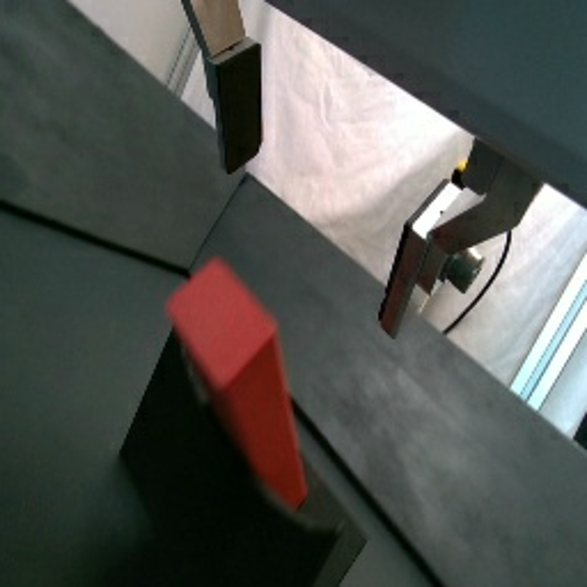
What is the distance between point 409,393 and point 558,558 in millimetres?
168

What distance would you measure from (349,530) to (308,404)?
0.578ft

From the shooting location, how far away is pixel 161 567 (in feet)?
0.577

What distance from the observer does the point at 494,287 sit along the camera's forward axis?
20.96 inches

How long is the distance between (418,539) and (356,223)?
399 mm

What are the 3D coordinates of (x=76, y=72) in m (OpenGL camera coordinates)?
(-0.242, 0.194, -0.410)

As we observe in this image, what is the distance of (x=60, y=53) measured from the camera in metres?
0.397

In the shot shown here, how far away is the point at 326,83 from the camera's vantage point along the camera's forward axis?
69.6 cm

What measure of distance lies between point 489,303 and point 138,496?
1.693ft

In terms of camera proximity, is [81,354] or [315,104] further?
[315,104]

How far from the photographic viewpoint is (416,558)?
32.8 cm

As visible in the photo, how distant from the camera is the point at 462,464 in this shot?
0.370m

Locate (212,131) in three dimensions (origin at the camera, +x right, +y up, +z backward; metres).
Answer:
(-0.126, 0.210, -0.609)

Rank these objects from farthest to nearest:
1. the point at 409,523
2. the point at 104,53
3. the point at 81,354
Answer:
the point at 104,53
the point at 409,523
the point at 81,354

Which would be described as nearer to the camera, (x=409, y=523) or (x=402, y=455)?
(x=409, y=523)

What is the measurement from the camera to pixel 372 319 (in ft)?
1.562

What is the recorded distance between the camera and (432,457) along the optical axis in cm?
37.4

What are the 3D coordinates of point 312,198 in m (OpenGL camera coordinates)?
(0.049, 0.137, -0.670)

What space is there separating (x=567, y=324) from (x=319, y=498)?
426 mm

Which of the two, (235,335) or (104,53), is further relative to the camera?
(104,53)

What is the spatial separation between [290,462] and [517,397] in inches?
13.51

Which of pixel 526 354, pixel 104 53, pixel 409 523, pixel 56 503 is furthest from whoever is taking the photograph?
pixel 526 354

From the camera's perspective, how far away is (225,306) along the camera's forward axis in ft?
0.448
